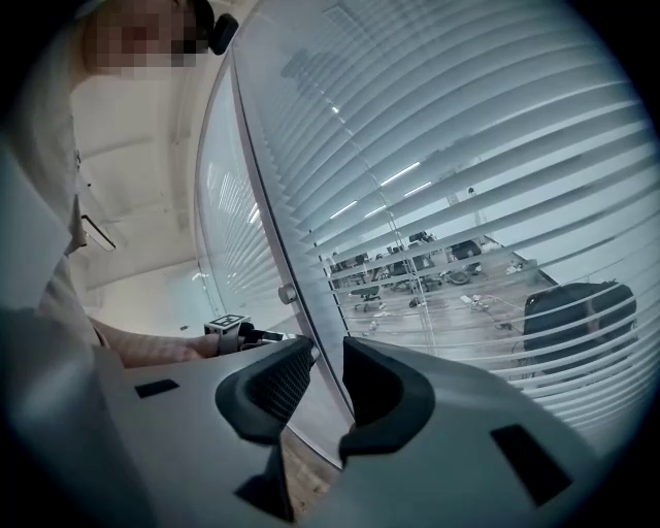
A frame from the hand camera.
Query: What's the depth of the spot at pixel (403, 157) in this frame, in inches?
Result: 5.0 inches
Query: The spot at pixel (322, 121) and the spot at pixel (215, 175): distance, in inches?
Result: 25.9 inches
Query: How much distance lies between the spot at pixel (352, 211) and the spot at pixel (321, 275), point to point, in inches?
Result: 4.2 inches
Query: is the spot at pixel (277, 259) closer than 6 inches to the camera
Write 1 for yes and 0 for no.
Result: 0
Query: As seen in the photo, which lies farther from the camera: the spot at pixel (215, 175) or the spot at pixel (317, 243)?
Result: the spot at pixel (215, 175)
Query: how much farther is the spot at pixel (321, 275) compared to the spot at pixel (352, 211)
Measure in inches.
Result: 2.1 inches
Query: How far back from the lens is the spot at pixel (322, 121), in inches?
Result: 6.5 inches
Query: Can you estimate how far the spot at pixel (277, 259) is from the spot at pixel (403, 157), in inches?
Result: 9.3 inches
